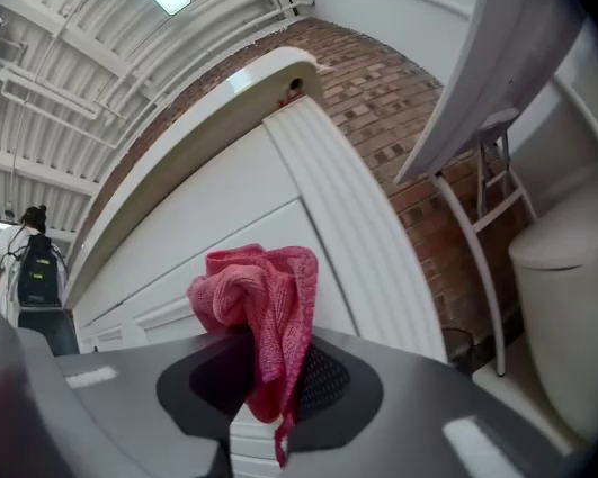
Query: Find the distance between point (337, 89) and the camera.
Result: 65.7 cm
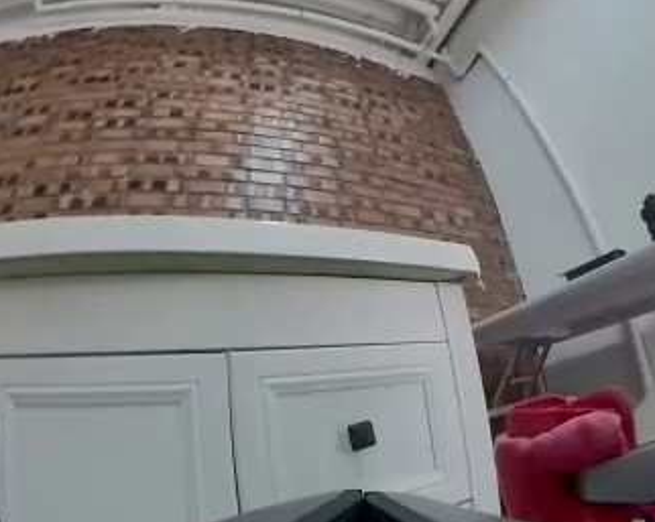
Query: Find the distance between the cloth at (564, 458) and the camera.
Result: 10.9 cm
